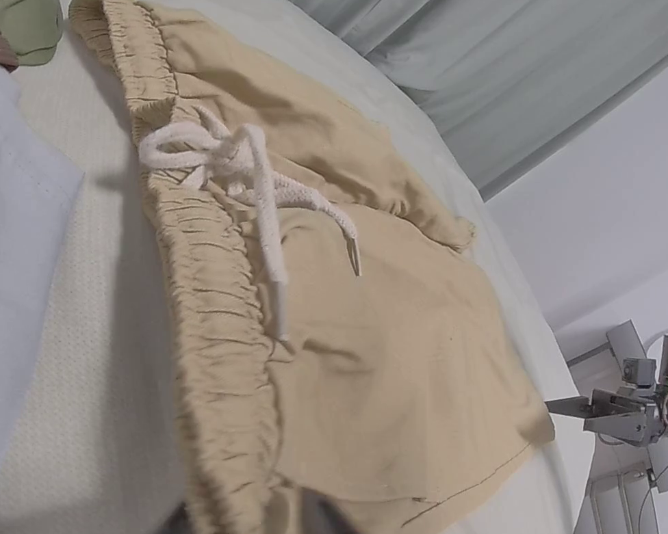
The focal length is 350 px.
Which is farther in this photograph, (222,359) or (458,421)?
(458,421)

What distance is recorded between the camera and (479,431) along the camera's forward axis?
0.23 m

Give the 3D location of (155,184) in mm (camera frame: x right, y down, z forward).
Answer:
(-59, -30, 110)

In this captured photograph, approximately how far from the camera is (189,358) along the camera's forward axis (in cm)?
8.0

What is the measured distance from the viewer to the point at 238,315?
0.10 m

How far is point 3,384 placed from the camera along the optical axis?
0.06 m

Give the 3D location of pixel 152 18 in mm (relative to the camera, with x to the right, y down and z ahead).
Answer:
(-93, -145, 162)

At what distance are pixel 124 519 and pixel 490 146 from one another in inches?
83.99

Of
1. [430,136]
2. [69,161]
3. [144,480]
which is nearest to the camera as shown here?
[144,480]

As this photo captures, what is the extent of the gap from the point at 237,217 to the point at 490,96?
6.048 feet

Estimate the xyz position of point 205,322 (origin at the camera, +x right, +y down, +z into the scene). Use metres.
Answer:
(-0.034, 0.015, 0.089)

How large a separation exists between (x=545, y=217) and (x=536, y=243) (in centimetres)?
16.1

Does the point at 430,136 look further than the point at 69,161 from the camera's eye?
Yes

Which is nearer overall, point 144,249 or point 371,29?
point 144,249

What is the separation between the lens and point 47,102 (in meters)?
0.13

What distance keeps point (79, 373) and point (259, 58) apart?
18.4 centimetres

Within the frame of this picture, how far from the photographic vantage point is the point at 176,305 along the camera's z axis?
0.287ft

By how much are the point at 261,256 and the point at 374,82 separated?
3.192 feet

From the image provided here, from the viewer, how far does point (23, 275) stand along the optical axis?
7.5 centimetres

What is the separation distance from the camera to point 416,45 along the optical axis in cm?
128.3

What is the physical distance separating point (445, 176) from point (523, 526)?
0.71 metres

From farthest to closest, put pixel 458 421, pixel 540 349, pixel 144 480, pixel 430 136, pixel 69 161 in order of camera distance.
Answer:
pixel 430 136
pixel 540 349
pixel 458 421
pixel 69 161
pixel 144 480

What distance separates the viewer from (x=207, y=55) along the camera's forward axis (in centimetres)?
16.4
